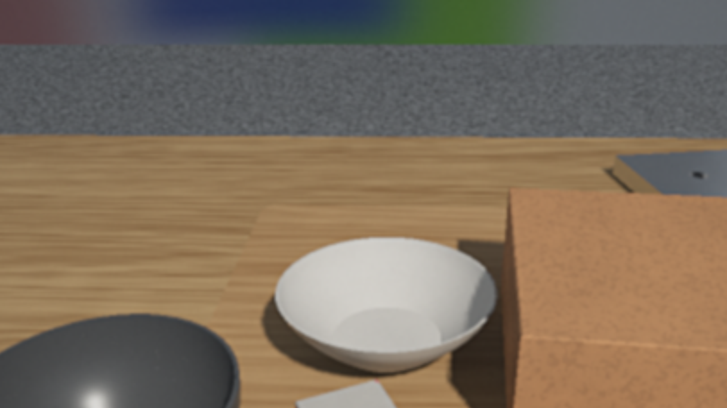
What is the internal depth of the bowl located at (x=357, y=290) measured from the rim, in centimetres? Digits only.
3.1
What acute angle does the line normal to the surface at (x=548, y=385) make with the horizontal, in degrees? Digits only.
0
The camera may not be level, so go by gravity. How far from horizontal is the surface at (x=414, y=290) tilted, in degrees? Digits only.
43
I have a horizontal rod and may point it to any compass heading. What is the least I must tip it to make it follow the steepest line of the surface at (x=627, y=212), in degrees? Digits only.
0
